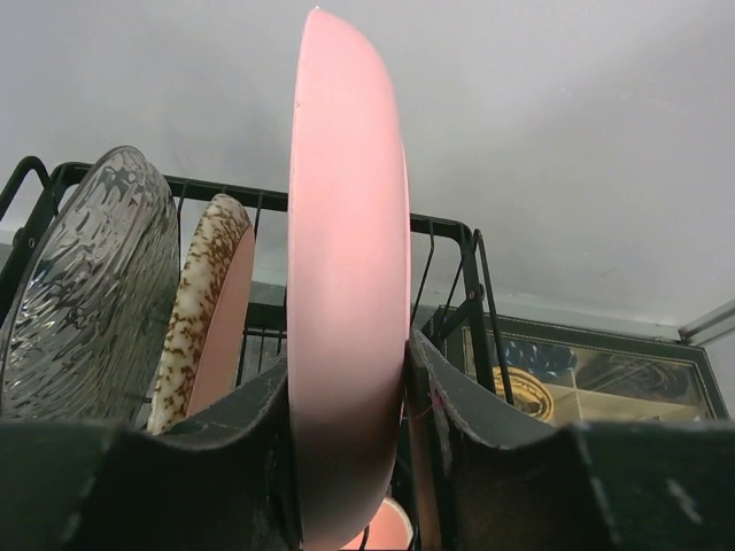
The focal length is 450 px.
Which is farther out, point (512, 237) or point (125, 138)?
point (512, 237)
From the camera, how far is point (442, 419)?
7.7 centimetres
Which of the two, point (240, 37) or point (627, 280), is further from the camera?
point (627, 280)
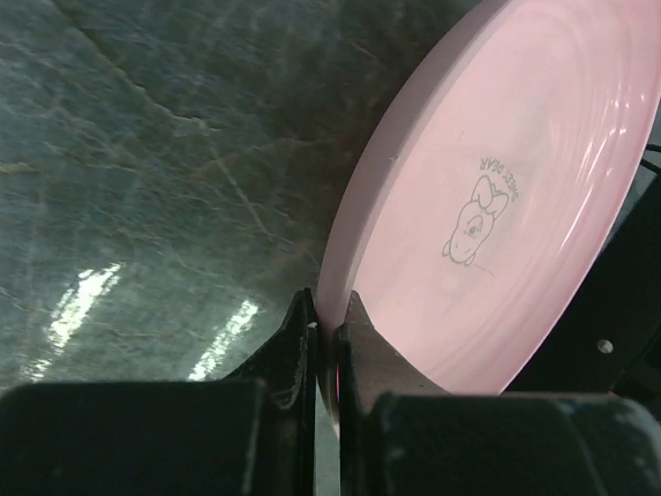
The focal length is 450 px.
Which is farther out, point (467, 74) or point (32, 53)?
point (467, 74)
From the camera, how far is point (79, 163)?
12.4 centimetres
Which of the two, point (601, 355) or point (145, 335), is further from the camera?
point (601, 355)
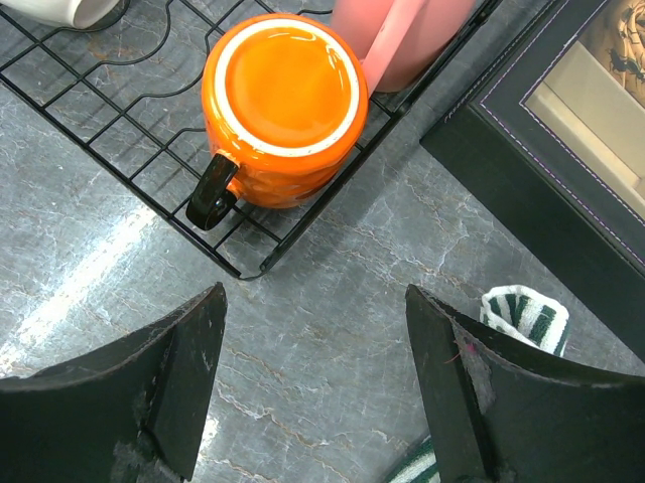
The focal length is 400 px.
Which is farther out, point (410, 32) or point (45, 167)?
point (45, 167)
From the camera, how far is point (385, 448)?
28.8 centimetres
Which of the two, point (622, 352) or point (459, 458), is further from the camera?
point (622, 352)
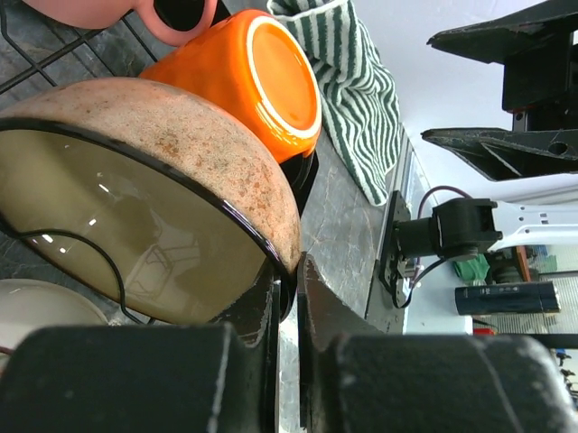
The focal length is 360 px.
Which is farther out, point (517, 168) or point (275, 138)?
point (517, 168)
From the camera, how far is point (242, 324)?
7.7 centimetres
Which of the two, point (172, 304) or point (127, 354), is further from the camera?
point (172, 304)
